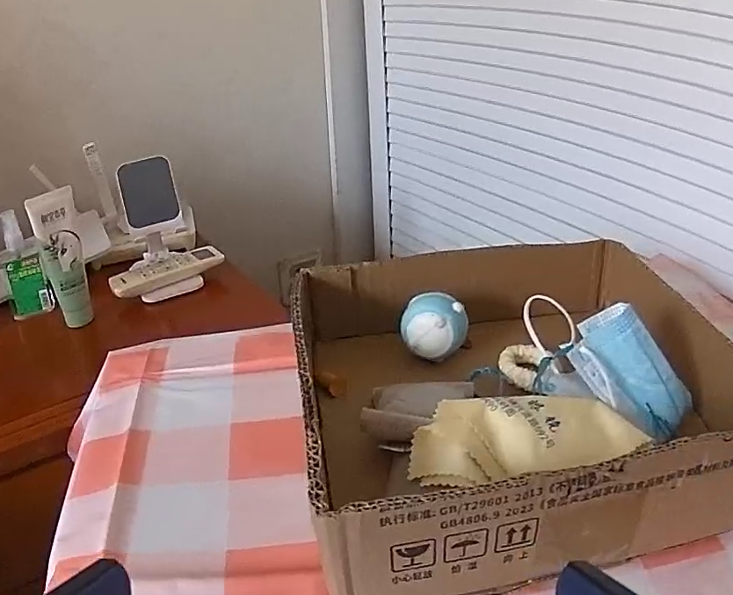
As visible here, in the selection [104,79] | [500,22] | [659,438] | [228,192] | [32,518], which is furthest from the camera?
[228,192]

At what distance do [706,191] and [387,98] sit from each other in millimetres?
561

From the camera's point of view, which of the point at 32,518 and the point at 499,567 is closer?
the point at 499,567

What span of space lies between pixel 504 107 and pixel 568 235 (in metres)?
0.18

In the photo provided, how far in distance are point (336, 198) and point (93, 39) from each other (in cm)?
48.5

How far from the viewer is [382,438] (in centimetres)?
35.0

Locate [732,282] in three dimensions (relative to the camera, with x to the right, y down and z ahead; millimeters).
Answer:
(356, -27, 572)

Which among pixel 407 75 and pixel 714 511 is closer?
pixel 714 511

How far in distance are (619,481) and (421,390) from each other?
0.516 feet

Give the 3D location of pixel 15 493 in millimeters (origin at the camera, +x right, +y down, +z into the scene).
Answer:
(-335, 176, 540)

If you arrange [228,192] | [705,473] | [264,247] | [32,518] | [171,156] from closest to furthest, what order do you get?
[705,473] < [32,518] < [171,156] < [228,192] < [264,247]

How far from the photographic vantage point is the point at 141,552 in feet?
1.05

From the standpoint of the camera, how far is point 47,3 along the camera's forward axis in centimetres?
74.9

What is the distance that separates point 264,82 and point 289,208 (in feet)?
0.72

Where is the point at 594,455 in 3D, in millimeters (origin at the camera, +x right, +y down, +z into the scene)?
(118, 78, 316)

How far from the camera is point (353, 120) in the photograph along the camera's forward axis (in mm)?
1056

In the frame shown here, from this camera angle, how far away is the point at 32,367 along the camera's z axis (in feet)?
1.97

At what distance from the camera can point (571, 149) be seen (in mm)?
718

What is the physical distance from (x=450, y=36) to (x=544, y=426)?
65.9 cm

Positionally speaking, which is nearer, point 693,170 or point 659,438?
point 659,438

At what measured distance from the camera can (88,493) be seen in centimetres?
36.6

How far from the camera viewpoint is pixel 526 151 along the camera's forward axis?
783mm

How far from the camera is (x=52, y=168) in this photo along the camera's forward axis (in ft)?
2.76
